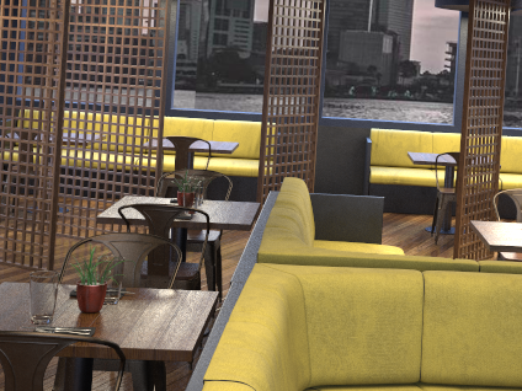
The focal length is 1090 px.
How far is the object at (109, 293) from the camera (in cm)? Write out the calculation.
Edge pixels: (68, 291), (138, 292)
Real size ≈ 28.7 cm
Size in pixels = √((138 - 68)² + (292 - 291)²) = 70 px
Depth = focal length × real size / size in pixels = 1090 × 28.7 / 70 = 446.9 cm
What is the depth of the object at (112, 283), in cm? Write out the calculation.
Edge pixels: (114, 255), (111, 304)
Real size ≈ 19.2 cm
Size in pixels = √((114 - 111)² + (304 - 255)²) = 49 px
Depth = focal length × real size / size in pixels = 1090 × 19.2 / 49 = 427.1 cm
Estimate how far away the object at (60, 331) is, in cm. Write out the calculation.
Edge pixels: (34, 330), (94, 332)
Real size ≈ 20.8 cm
Size in pixels = √((94 - 34)² + (332 - 330)²) = 60 px
Depth = focal length × real size / size in pixels = 1090 × 20.8 / 60 = 377.9 cm
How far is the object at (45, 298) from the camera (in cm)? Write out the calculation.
Edge pixels: (43, 270), (43, 324)
Real size ≈ 19.7 cm
Size in pixels = 324 - 270 = 54 px
Depth = focal length × real size / size in pixels = 1090 × 19.7 / 54 = 397.6 cm
